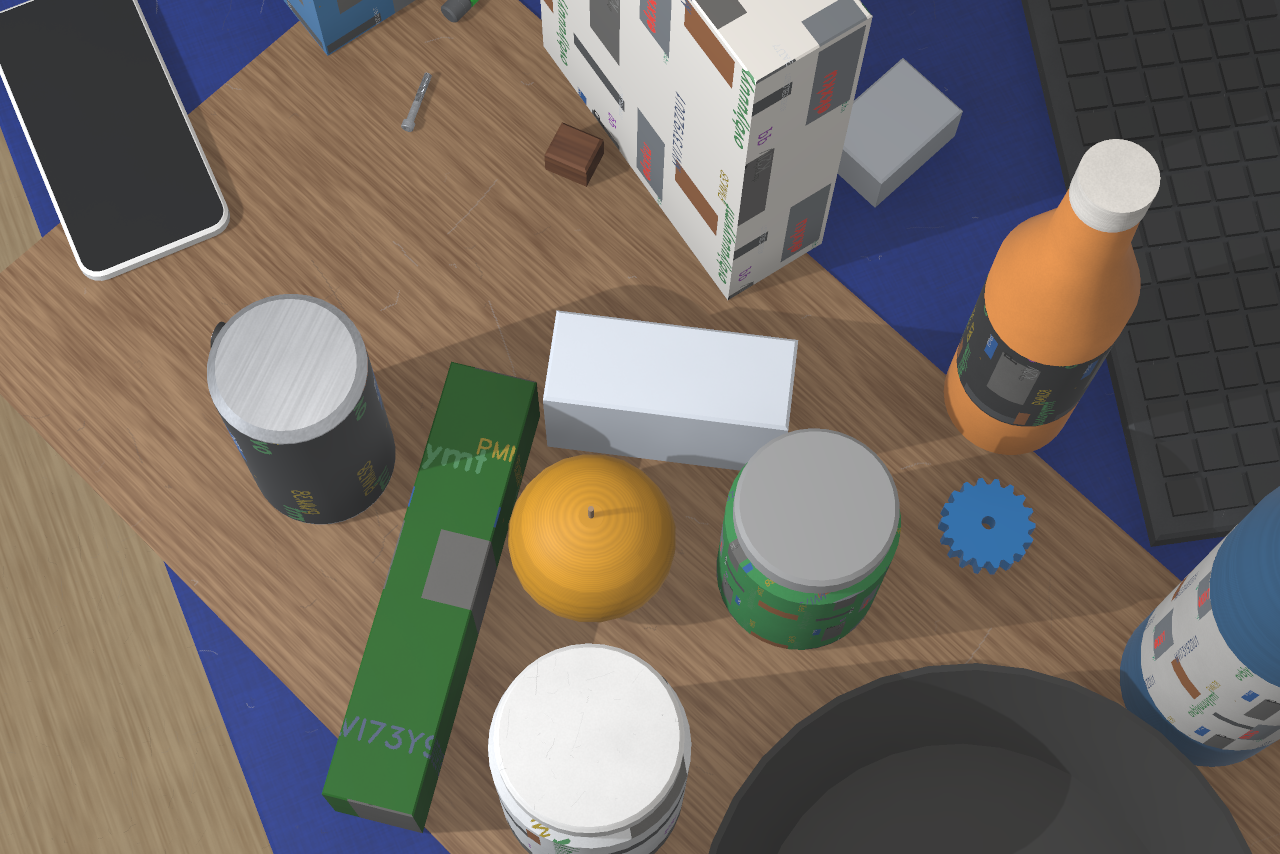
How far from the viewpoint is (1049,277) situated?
81.3 centimetres

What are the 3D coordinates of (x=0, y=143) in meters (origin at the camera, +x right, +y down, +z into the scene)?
(-0.599, -0.265, 1.938)

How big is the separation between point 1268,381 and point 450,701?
40.6cm

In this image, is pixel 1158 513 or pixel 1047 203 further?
pixel 1047 203

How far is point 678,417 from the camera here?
90.3cm

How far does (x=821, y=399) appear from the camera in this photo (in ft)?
3.197

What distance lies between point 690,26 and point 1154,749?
1.186ft

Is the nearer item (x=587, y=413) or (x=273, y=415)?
(x=273, y=415)

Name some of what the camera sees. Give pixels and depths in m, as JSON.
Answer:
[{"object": "jar", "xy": [590, 753], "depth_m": 0.799}, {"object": "block", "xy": [574, 154], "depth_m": 0.996}]

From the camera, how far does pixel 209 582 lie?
94.2cm

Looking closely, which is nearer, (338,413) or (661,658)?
(338,413)

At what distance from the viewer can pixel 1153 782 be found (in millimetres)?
888

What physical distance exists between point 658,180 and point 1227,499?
0.991 feet

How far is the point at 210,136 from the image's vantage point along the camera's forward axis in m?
1.017

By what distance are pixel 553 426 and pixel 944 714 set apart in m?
0.215

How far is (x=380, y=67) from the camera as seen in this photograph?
103.1 centimetres

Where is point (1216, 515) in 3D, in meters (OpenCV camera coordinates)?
(0.263, 0.040, 0.944)

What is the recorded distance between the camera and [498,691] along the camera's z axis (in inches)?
36.47
